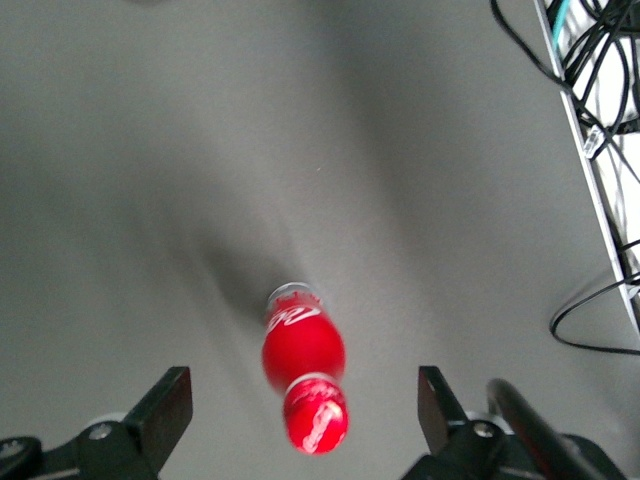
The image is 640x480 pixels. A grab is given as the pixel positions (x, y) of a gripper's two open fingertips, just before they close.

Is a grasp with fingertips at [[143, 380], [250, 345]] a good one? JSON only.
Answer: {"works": false, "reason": "misses"}

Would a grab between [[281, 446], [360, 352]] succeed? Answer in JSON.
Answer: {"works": true}

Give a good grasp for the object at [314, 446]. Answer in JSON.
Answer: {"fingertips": [[257, 408], [359, 374]]}

